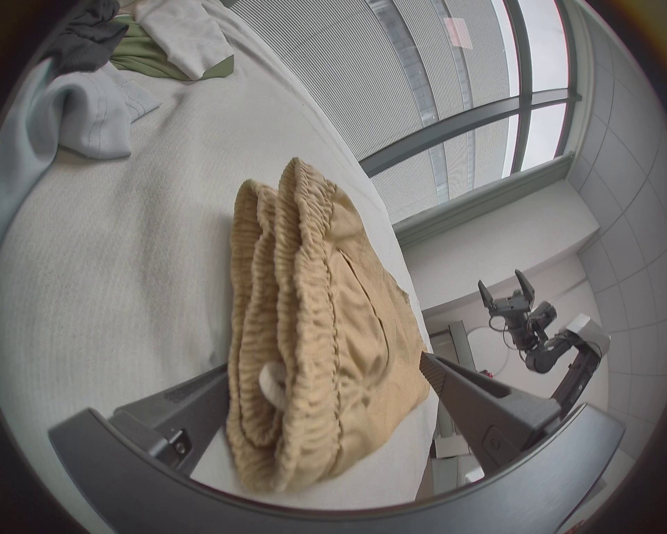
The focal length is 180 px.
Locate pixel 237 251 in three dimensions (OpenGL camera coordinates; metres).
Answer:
(-0.048, 0.008, -0.085)

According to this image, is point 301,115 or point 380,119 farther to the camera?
point 380,119

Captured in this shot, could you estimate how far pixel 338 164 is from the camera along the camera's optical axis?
413mm

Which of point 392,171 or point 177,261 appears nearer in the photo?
point 177,261

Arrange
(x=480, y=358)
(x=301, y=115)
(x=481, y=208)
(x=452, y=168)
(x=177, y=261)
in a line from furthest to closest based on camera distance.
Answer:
(x=480, y=358)
(x=481, y=208)
(x=452, y=168)
(x=301, y=115)
(x=177, y=261)

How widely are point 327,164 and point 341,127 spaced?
99.6 cm

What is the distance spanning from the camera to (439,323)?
2.167 m

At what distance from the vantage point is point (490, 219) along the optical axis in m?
1.570

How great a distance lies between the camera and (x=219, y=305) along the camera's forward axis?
77 mm

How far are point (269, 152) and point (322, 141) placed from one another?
276mm

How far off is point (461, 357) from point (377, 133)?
2.502 m

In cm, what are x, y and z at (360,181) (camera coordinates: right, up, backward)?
(10.8, 32.9, -64.8)

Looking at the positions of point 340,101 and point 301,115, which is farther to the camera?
point 340,101

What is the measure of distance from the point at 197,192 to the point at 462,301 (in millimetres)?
2388

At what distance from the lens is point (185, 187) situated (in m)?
0.076

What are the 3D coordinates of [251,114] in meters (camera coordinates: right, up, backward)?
(-0.091, 0.171, -0.153)

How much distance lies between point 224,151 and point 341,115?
121.3cm

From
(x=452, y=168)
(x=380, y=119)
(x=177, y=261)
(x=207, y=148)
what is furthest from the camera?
(x=452, y=168)

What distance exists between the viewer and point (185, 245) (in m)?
0.070

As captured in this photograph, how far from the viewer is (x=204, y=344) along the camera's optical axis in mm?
64

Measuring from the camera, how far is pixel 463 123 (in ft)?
2.929

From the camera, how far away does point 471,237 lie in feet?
5.441

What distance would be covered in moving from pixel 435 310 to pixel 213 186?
7.587 ft
